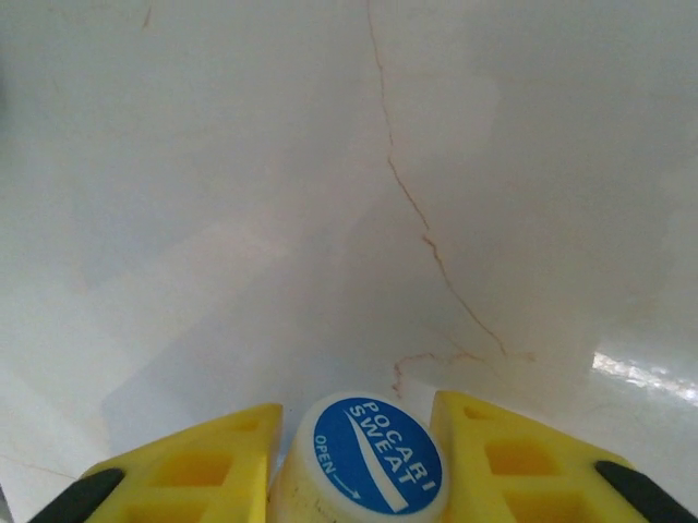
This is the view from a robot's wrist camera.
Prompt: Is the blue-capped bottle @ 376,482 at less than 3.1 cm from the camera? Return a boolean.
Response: false

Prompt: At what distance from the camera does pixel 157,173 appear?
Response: about 10.5 cm

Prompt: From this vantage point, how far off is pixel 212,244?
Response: about 10.8 cm

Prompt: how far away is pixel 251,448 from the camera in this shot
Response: about 7.0 cm

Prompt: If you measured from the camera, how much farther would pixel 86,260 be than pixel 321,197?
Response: about 3.8 cm

